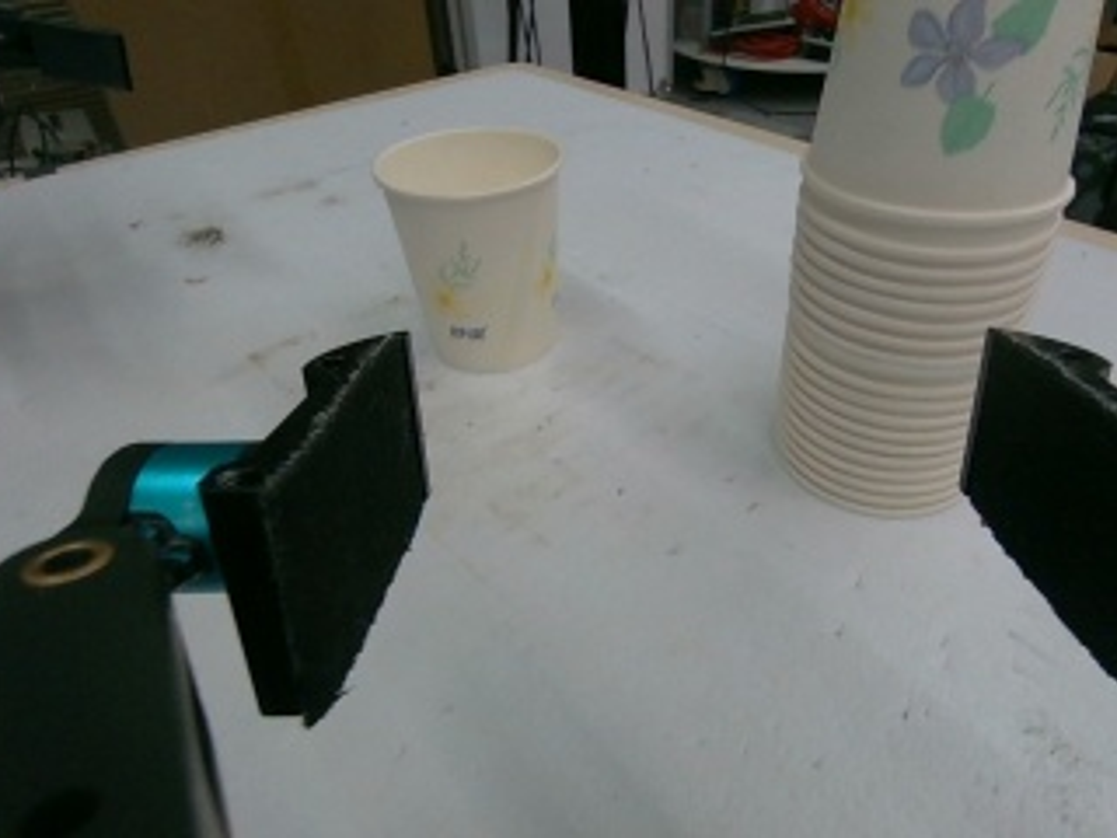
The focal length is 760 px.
**How wide should I open the fingers to get around the cup @ [504, 326], in cm?**
5.4 centimeters

**What is the true length of the cup @ [504, 326], not its size in pixels, in cm?**
9.8 centimeters

**Let me know the depth of the cup @ [504, 326]. Give it in cm.**
29.9 centimeters

